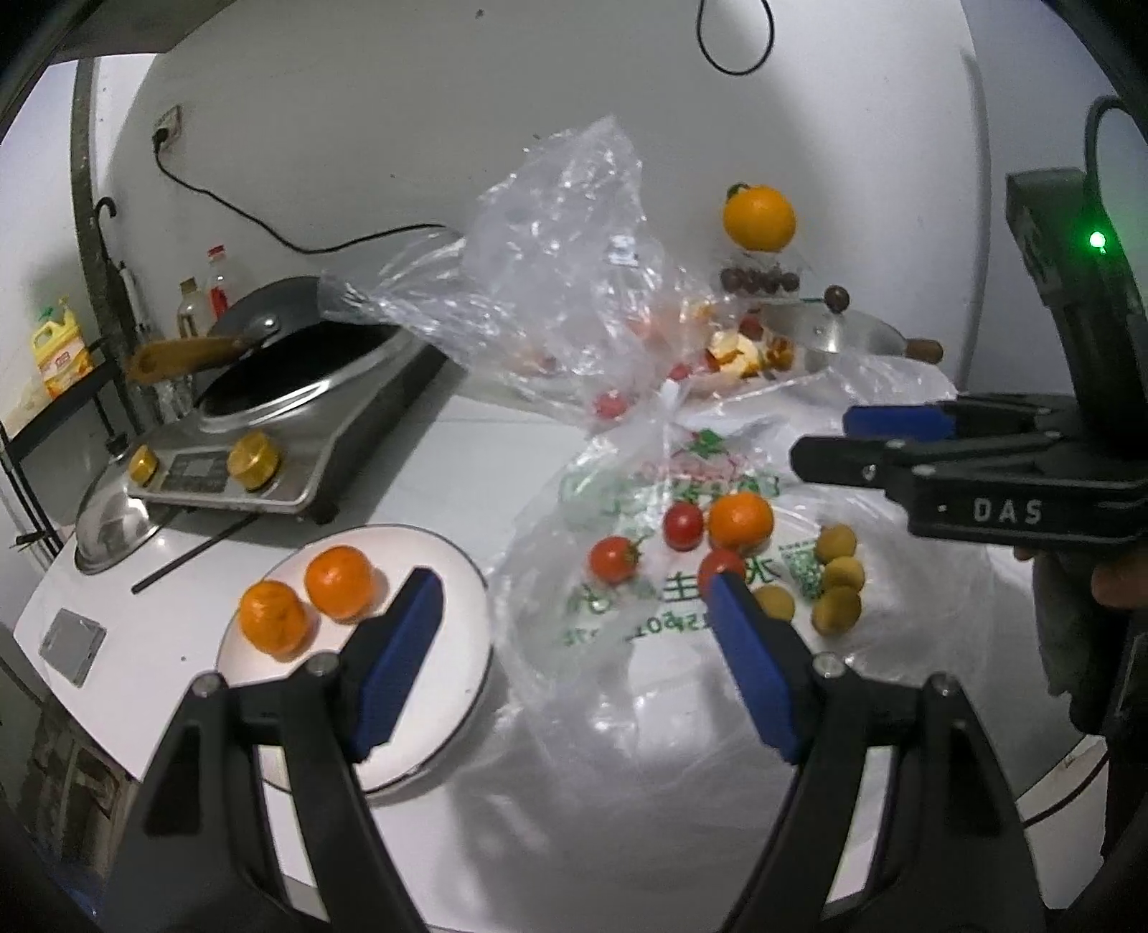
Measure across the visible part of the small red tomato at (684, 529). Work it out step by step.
True size: about 3.0 cm
Edge pixels: (684, 502), (684, 551)
Size in pixels = 551 - 502 = 49 px
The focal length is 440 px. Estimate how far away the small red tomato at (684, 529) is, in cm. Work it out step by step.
Depth = focal length * true size / size in pixels = 440 * 3.0 / 49 = 26.9 cm
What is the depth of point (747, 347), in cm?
47.0
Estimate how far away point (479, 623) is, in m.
0.209
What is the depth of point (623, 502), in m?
0.292
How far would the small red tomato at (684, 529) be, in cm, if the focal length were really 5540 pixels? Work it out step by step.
Depth = focal length * true size / size in pixels = 5540 * 3.0 / 49 = 339.2 cm
